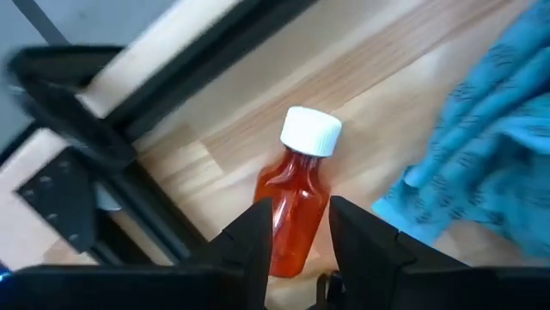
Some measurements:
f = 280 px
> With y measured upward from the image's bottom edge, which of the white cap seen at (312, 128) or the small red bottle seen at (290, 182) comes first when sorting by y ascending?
The small red bottle.
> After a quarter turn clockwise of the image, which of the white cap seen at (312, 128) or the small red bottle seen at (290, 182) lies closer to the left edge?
The small red bottle.
